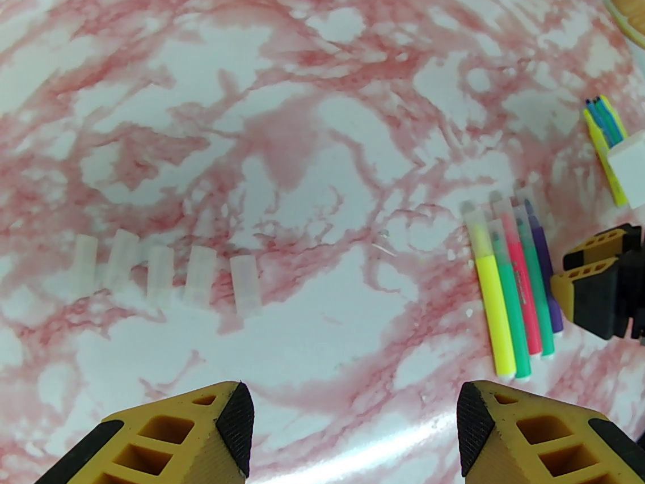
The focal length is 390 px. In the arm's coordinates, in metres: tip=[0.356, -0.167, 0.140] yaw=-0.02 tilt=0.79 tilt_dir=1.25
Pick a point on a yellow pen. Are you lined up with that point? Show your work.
Yellow pen: pixel (495, 308)
Spot straight below the gripper: (267, 348)
Error right in the picture ~ 0.160 m
Error up in the picture ~ 0.021 m
Picture right, in the arm's axes = (cos(yaw), sin(yaw)) = (cos(-0.02), sin(-0.02)) = (1.000, -0.020)
Picture up, in the arm's axes = (-sin(yaw), cos(yaw)) = (0.020, 1.000)
Move = error right * picture right + error up * picture up = 0.160 * (1.000, -0.020) + 0.021 * (0.020, 1.000) = (0.160, 0.018) m
Goal = tip + move = (0.356, -0.167) + (0.160, 0.018) = (0.516, -0.149) m
Distance to move = sqrt(0.160**2 + 0.018**2) = 0.161 m
Lined up (within 0.02 m)? 0.161 >= 0.02, so no
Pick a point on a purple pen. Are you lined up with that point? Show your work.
Purple pen: pixel (525, 195)
Spot straight below the gripper: (267, 348)
Error right in the picture ~ 0.213 m
Error up in the picture ~ 0.115 m
Picture right, in the arm's axes = (cos(yaw), sin(yaw)) = (cos(-0.02), sin(-0.02)) = (1.000, -0.020)
Picture up, in the arm's axes = (-sin(yaw), cos(yaw)) = (0.020, 1.000)
Move = error right * picture right + error up * picture up = 0.213 * (1.000, -0.020) + 0.115 * (0.020, 1.000) = (0.215, 0.111) m
Goal = tip + move = (0.356, -0.167) + (0.215, 0.111) = (0.571, -0.056) m
Distance to move = sqrt(0.215**2 + 0.111**2) = 0.242 m
Lined up (within 0.02 m)? 0.242 >= 0.02, so no
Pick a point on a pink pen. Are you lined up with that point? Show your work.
Pink pen: pixel (502, 207)
Spot straight below the gripper: (267, 348)
Error right in the picture ~ 0.177 m
Error up in the picture ~ 0.100 m
Picture right, in the arm's axes = (cos(yaw), sin(yaw)) = (cos(-0.02), sin(-0.02)) = (1.000, -0.020)
Picture up, in the arm's axes = (-sin(yaw), cos(yaw)) = (0.020, 1.000)
Move = error right * picture right + error up * picture up = 0.177 * (1.000, -0.020) + 0.100 * (0.020, 1.000) = (0.179, 0.096) m
Goal = tip + move = (0.356, -0.167) + (0.179, 0.096) = (0.535, -0.071) m
Distance to move = sqrt(0.179**2 + 0.096**2) = 0.203 m
Lined up (within 0.02 m)? 0.203 >= 0.02, so no
